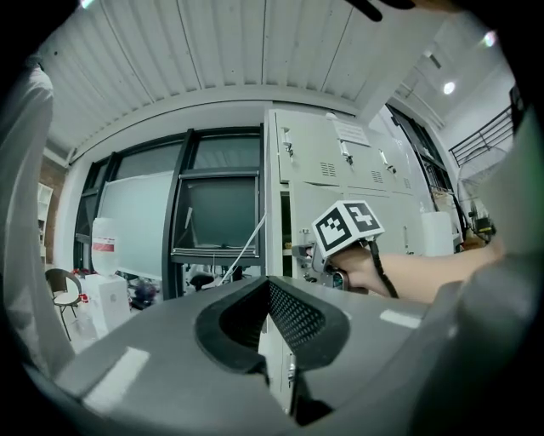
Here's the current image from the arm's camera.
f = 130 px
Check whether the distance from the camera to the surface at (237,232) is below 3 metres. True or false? True.
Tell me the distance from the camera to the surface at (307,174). 0.48 metres.
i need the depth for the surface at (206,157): 1.44 metres.
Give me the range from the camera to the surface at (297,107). 1.22 metres.
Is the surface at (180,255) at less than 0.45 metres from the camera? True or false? False.
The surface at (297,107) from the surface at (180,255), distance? 2.03 metres.
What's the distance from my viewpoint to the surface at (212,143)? 1.48 metres.
